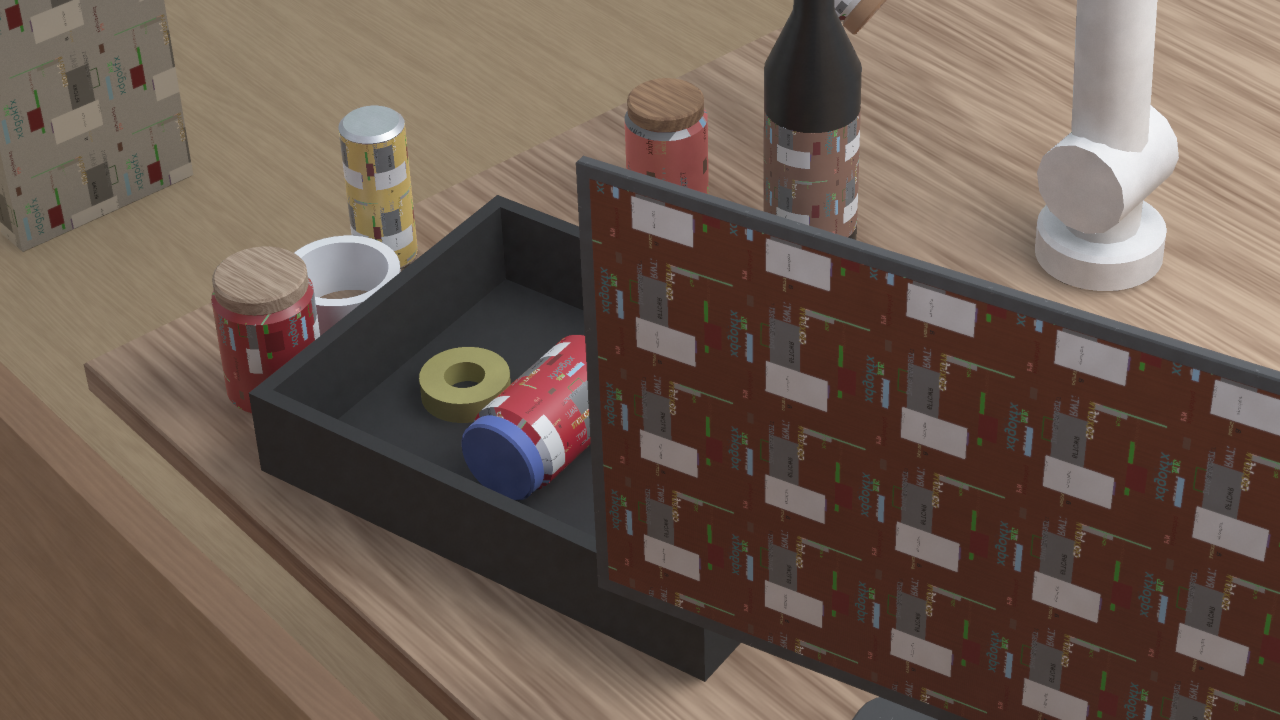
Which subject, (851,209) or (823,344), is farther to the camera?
(851,209)

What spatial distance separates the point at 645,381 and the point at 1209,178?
828mm

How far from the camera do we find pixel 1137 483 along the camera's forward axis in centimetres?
135.2

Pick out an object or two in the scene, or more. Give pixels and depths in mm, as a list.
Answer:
- can (379, 179): 2026 mm
- jar (261, 316): 1884 mm

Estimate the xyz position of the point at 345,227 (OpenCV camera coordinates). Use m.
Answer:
(-0.390, -0.175, 3.348)

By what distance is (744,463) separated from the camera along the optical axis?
59.22 inches

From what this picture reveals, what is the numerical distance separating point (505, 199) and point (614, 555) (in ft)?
1.632

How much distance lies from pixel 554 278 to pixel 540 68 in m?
1.649

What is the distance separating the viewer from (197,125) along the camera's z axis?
355.2 centimetres

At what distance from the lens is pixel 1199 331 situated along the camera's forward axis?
6.548 feet

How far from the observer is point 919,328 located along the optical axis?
1371 mm

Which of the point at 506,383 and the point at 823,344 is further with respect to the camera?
the point at 506,383

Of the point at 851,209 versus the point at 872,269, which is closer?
the point at 872,269

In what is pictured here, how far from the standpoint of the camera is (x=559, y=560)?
68.33 inches

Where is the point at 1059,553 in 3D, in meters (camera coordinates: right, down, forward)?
(0.234, 0.108, 1.411)

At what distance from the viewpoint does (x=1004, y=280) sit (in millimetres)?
2055

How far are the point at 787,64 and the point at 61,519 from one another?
931mm

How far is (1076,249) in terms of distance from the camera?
2.027 meters
